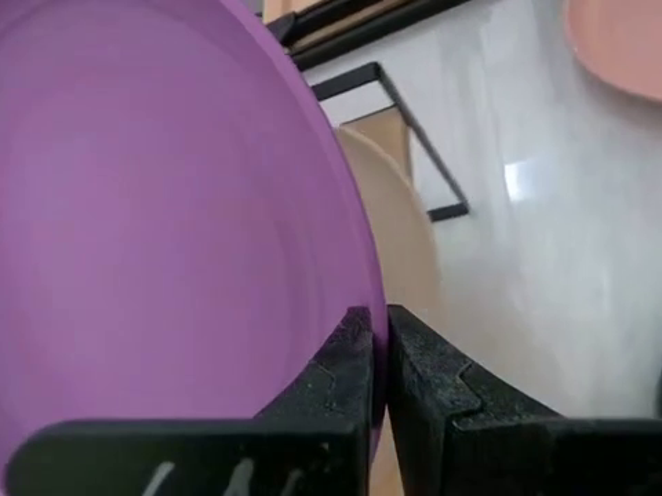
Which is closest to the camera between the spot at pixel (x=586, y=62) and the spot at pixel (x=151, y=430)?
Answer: the spot at pixel (x=151, y=430)
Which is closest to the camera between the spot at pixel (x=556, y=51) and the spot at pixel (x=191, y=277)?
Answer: the spot at pixel (x=191, y=277)
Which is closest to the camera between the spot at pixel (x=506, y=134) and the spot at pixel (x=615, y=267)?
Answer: the spot at pixel (x=615, y=267)
